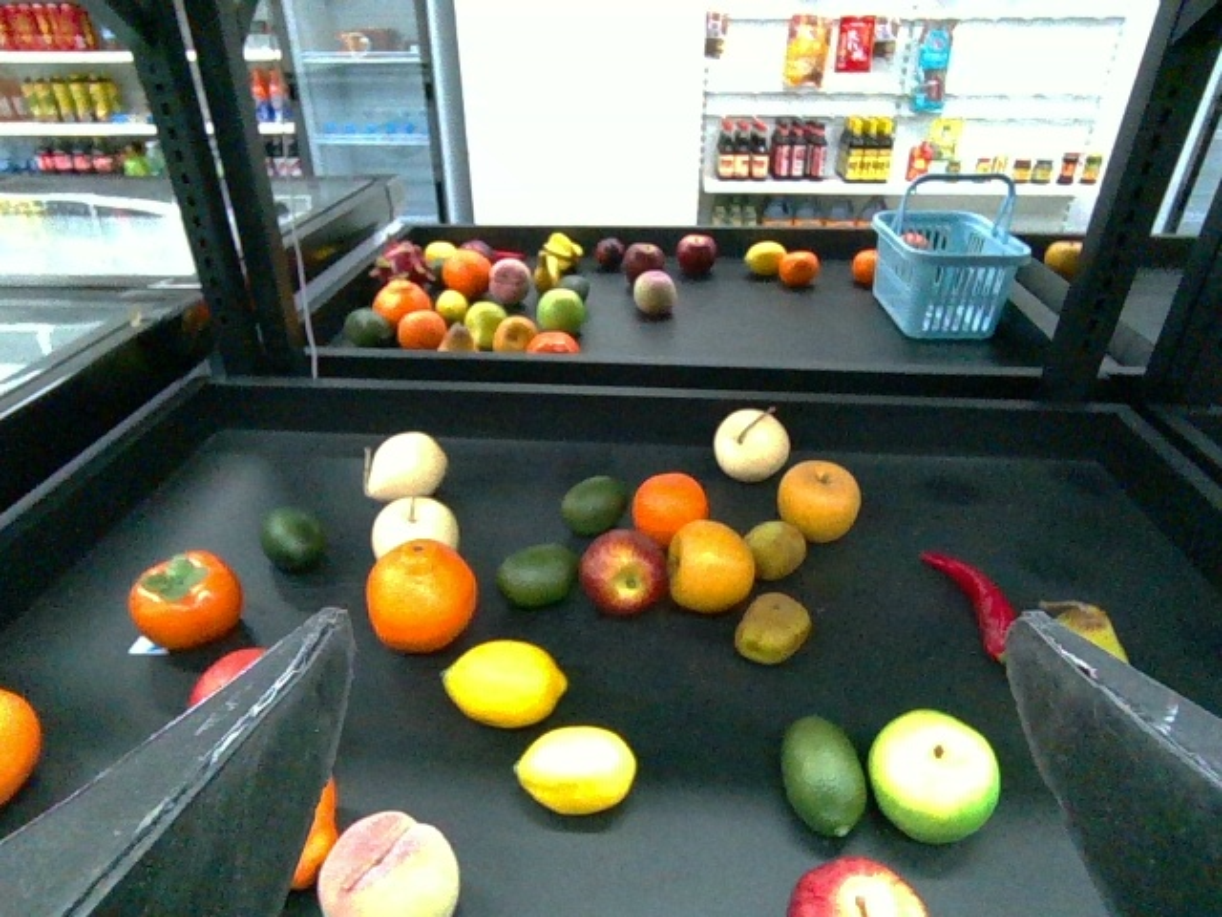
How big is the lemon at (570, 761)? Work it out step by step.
True size ≈ 7.3 cm
Opposite edges: (542, 733), (616, 807)
Size in the image = √((616 - 542)² + (807 - 733)²) = 105 px
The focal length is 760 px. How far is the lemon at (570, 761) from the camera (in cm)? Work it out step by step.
Distance = focal length · true size / size in the image = 760 · 7.3 / 105 = 52.8 cm
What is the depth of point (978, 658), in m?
0.659
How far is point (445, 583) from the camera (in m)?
0.657
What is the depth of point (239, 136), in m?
0.882
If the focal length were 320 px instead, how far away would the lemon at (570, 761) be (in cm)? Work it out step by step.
Distance = focal length · true size / size in the image = 320 · 7.3 / 105 = 22.2 cm
